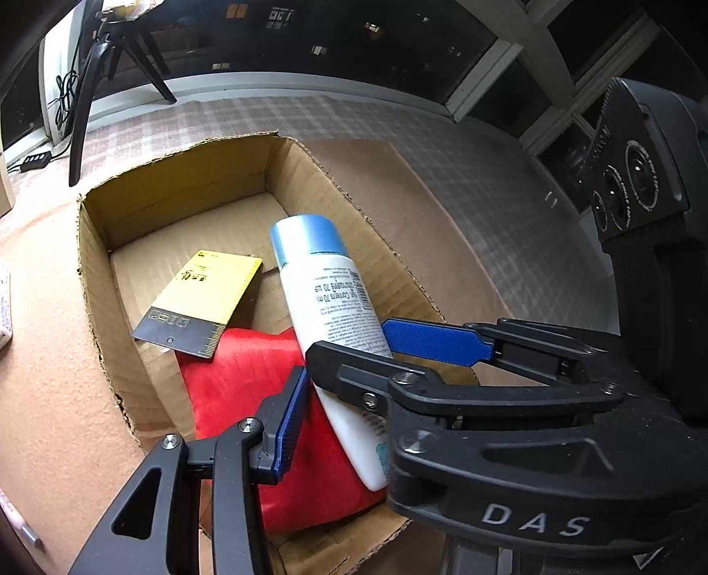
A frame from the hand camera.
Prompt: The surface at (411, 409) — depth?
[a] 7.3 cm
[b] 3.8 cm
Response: [a] 7.3 cm

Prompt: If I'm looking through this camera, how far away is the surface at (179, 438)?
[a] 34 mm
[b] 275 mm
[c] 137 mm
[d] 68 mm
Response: [d] 68 mm

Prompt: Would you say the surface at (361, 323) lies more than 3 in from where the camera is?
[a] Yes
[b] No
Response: [a] Yes

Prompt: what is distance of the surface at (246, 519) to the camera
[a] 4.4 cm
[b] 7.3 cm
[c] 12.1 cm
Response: [a] 4.4 cm

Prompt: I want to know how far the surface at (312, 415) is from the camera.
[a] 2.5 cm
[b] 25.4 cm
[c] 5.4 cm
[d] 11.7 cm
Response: [d] 11.7 cm

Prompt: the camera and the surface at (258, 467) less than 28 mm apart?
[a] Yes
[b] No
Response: [b] No

